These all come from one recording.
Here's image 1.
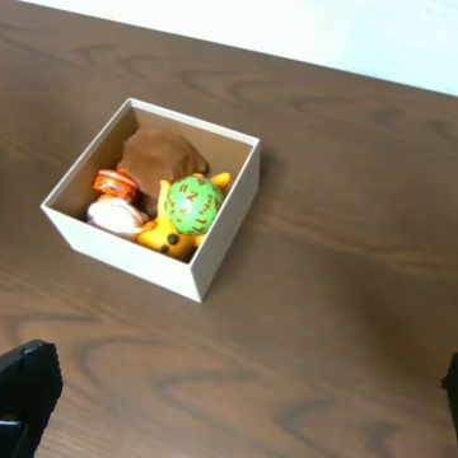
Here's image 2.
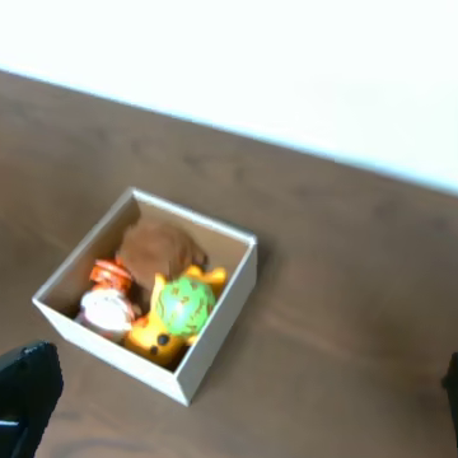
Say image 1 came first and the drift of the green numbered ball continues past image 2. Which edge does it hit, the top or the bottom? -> the bottom
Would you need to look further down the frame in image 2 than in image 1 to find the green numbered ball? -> yes
